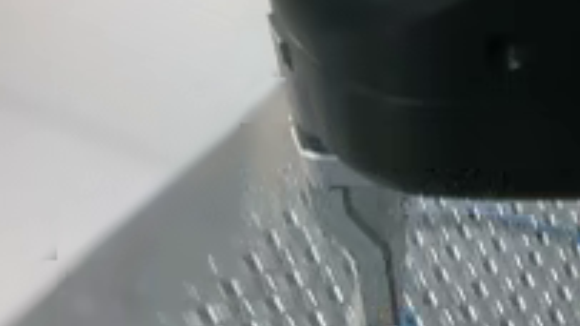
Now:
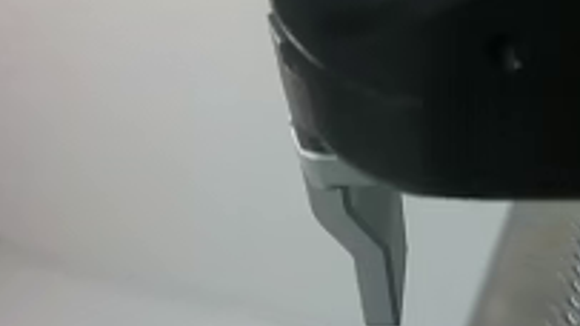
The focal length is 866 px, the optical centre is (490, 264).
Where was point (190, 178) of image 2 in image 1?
[117, 20]
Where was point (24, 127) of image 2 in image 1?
out of view
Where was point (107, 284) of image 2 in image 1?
[32, 126]
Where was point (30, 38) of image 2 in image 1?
out of view
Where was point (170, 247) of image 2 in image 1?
[96, 93]
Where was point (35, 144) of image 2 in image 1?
out of view
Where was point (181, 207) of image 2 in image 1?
[108, 51]
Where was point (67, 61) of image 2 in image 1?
out of view
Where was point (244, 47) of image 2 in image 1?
out of view
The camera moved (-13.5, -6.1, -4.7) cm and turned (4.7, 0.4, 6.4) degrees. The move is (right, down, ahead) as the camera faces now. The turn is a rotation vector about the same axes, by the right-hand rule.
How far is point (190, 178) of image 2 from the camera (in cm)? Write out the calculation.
Match in image 1: (117, 20)
Lens distortion: small
With the camera's turn undone = (117, 20) rotated by (-4.7, -0.4, -6.4) degrees = (96, 137)
Disparity in x = 96 - 190 = -94 px
Pixels from centre = 96 - 490 = -394 px
Depth = (focal length * move right - pixels from centre * move ahead) / disparity = (866 * (-13.5) - (-394) * (-4.7)) / (-94) = (-11691 - 1851.8) / (-94) = -13542.8 / (-94) = 144.1 cm
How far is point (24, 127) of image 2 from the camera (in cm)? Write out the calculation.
Match in image 1: out of view, so can't triangulate
Estimated depth ≈ 147.8 cm
